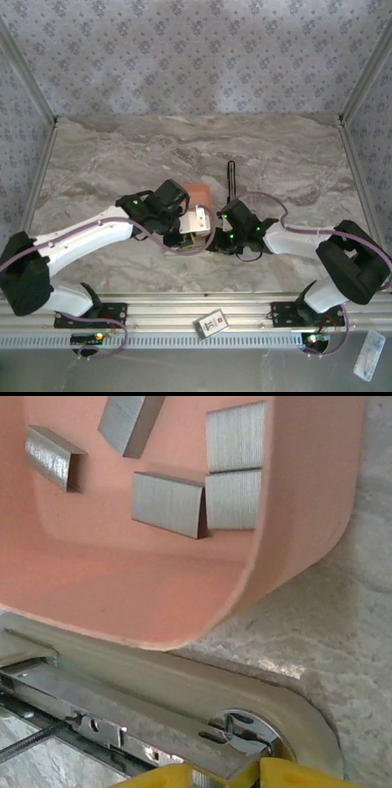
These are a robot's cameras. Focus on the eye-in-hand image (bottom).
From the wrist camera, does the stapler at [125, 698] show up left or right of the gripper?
left
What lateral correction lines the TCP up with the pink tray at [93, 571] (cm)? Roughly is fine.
3 centimeters to the left
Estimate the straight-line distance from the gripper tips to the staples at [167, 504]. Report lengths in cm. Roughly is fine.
7 centimeters
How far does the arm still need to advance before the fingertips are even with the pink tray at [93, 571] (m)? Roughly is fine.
0.03 meters
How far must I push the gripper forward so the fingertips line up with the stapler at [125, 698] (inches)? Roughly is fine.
1 inch
